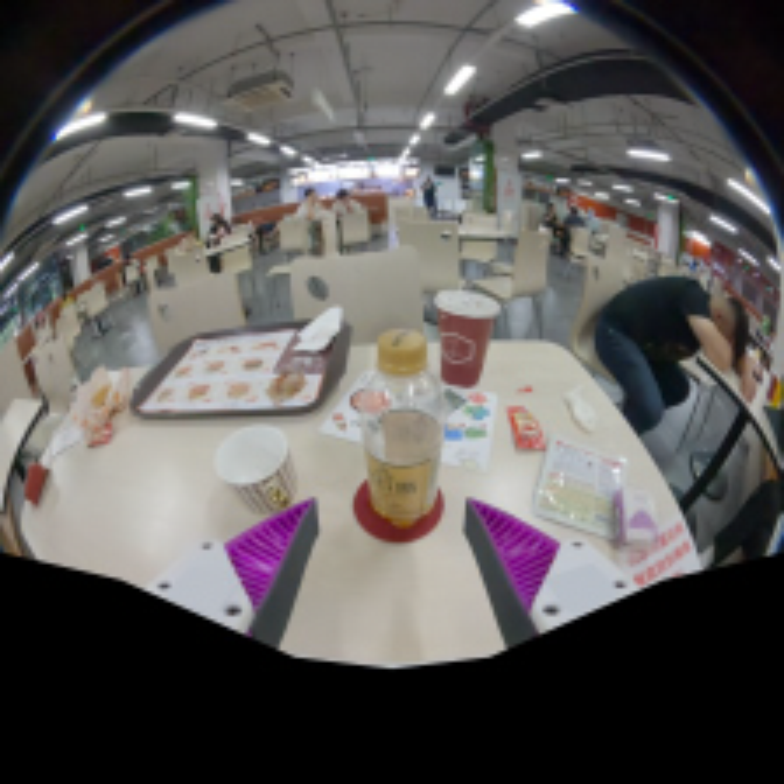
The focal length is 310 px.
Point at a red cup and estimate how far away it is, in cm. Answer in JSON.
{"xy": [463, 337], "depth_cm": 39.3}
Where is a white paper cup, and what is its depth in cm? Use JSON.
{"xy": [253, 467], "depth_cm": 30.2}
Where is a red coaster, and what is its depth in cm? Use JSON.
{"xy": [397, 533], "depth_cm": 25.9}
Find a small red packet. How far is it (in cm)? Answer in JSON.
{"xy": [523, 428], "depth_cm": 36.5}
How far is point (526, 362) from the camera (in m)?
0.51
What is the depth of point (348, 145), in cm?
551.3
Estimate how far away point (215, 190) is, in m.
4.74
